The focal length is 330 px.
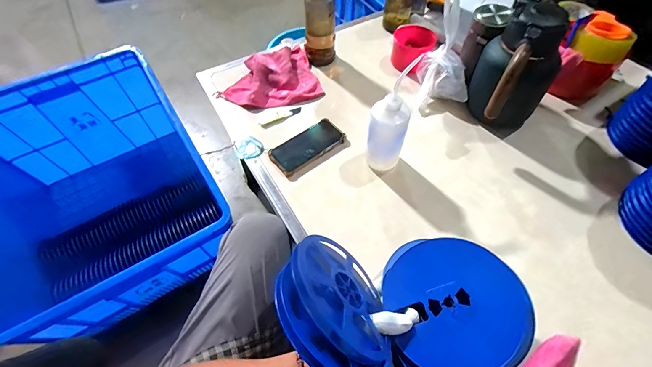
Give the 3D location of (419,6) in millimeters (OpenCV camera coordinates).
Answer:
(277, -527, 969)

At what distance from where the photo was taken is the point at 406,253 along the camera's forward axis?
1.565 feet

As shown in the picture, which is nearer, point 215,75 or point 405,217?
point 405,217

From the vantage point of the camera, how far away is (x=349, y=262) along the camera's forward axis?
48.3 centimetres

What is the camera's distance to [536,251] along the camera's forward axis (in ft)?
1.862

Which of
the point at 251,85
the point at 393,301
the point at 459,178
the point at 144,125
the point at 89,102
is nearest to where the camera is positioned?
the point at 393,301

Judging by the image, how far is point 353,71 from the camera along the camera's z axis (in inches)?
35.37

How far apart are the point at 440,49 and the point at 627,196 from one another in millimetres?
475

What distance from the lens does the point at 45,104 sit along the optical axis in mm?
895

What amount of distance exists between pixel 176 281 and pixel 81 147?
590 mm

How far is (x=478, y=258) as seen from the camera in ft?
1.431

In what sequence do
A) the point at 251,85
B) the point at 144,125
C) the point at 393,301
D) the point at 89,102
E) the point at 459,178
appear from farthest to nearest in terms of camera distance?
the point at 144,125, the point at 89,102, the point at 251,85, the point at 459,178, the point at 393,301

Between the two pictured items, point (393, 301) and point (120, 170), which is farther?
point (120, 170)

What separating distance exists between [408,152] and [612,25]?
52.9 cm

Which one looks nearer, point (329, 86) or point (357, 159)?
point (357, 159)

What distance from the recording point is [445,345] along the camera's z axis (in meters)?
0.414

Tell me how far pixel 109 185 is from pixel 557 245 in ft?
4.529

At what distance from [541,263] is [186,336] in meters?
0.601

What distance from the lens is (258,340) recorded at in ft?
1.721

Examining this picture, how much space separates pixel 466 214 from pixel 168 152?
109.3cm

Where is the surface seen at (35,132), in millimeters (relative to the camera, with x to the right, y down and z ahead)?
(-851, -148, 951)

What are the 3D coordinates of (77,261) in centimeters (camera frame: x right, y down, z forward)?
(-67.2, 21.0, 88.0)

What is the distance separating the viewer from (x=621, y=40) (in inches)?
27.36
